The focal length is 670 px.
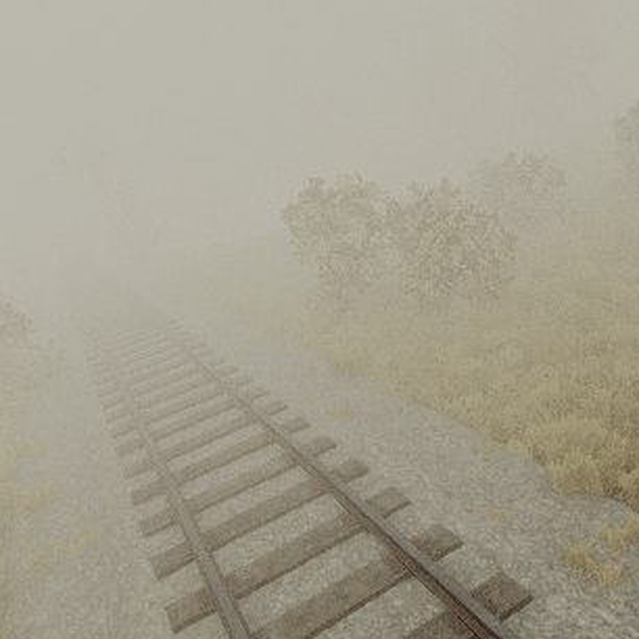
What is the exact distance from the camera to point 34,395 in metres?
17.6

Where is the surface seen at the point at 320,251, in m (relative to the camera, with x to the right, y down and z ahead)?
(0.14, -1.60, 16.14)

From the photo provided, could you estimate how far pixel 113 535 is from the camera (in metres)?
8.63

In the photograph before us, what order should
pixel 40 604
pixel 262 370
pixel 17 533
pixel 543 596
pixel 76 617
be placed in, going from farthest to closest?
pixel 262 370, pixel 17 533, pixel 40 604, pixel 76 617, pixel 543 596

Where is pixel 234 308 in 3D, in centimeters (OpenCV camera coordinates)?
(-213, -29, 1882)

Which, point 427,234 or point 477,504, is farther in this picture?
point 427,234

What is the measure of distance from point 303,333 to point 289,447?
6.74 meters

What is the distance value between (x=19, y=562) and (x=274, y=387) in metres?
4.54

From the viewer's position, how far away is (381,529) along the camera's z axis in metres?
6.30

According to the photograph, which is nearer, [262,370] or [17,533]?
[17,533]

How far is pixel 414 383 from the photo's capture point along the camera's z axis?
10653 mm

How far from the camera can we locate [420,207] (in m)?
16.0

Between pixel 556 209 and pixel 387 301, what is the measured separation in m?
8.12

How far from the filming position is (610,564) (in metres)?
5.05

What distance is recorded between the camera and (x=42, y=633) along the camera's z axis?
732 cm

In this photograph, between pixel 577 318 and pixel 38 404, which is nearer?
pixel 577 318

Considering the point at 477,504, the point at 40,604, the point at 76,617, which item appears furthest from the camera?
the point at 40,604

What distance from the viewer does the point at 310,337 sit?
15.3m

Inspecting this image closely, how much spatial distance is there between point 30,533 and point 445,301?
8.95 m

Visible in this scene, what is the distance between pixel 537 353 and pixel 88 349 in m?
13.9

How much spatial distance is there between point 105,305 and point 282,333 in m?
13.2
